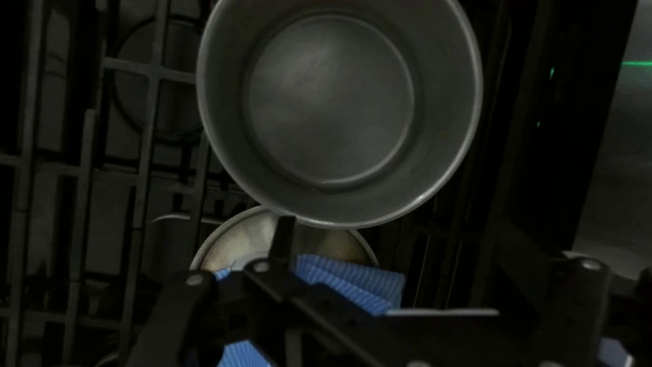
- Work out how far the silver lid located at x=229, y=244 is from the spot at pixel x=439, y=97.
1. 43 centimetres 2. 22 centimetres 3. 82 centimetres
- 2
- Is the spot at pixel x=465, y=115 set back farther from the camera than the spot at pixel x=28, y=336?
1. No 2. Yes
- 1
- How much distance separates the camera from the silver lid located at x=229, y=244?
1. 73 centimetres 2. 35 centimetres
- 2
